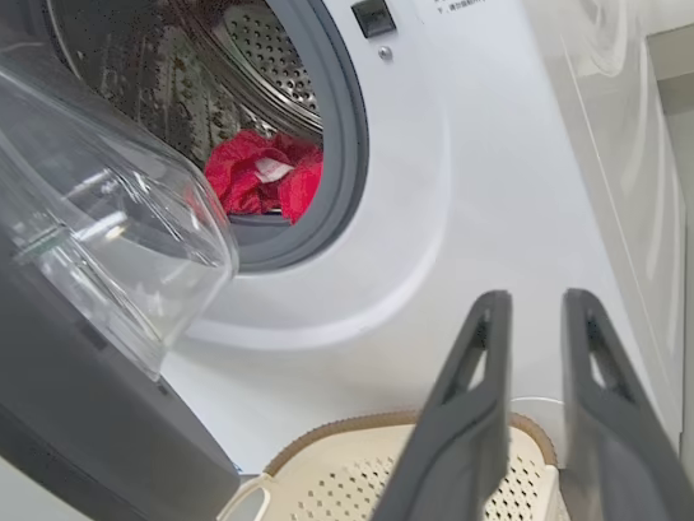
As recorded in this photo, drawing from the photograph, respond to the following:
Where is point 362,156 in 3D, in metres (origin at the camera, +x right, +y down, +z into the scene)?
(0.012, -0.077, 0.470)

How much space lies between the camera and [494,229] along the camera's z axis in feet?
1.43

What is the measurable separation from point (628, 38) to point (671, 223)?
0.22 meters

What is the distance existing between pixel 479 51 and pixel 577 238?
0.482 feet

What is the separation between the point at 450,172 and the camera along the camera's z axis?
42.1 centimetres

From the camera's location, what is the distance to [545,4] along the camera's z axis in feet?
1.18

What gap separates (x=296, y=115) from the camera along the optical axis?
73.2 centimetres

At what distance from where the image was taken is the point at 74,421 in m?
0.27

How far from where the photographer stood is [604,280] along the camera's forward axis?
16.50 inches

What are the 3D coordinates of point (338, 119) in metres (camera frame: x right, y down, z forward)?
(-0.005, -0.099, 0.448)

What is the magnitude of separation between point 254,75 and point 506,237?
44.3 centimetres

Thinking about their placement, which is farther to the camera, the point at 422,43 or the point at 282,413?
the point at 282,413

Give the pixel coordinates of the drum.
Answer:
(212, 41)

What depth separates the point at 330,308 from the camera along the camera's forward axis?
1.939ft

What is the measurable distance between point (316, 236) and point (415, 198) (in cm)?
10.5

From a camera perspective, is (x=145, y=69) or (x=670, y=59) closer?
(x=145, y=69)

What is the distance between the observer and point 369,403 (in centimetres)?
63.7
